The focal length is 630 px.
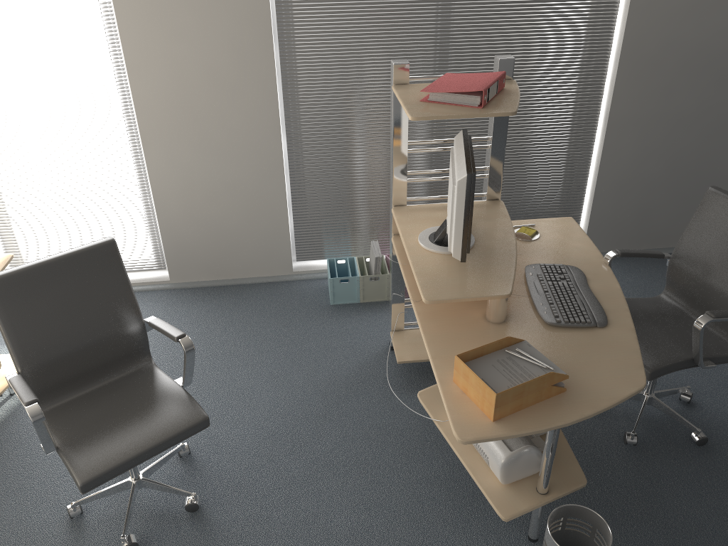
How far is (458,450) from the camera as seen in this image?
252 centimetres

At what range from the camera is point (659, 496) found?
8.70 feet

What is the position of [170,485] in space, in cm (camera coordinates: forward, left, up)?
(274, 84, -93)

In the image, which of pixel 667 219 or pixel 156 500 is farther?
pixel 667 219

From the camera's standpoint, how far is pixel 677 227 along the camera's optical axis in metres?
4.34

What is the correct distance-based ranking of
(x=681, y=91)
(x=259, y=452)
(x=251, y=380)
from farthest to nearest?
1. (x=681, y=91)
2. (x=251, y=380)
3. (x=259, y=452)

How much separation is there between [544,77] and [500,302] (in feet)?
6.34

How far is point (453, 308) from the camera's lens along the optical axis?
258 cm

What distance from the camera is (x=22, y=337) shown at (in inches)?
90.7

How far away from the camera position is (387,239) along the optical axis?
4.21 m

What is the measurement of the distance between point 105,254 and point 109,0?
1688 mm

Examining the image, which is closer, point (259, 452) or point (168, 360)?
point (259, 452)

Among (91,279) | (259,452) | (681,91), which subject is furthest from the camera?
(681,91)

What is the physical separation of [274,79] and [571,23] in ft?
5.67

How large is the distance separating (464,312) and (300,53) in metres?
1.87

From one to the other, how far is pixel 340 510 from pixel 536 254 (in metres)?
1.44

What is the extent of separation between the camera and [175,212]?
388cm

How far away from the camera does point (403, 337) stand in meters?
3.40

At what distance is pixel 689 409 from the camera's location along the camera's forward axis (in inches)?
122

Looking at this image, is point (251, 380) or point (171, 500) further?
point (251, 380)

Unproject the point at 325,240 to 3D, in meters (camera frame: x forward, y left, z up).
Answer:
(4.17, 0.25, 0.21)

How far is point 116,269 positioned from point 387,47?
2007mm

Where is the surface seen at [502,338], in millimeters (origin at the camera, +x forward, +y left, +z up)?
(2407, -528, -248)
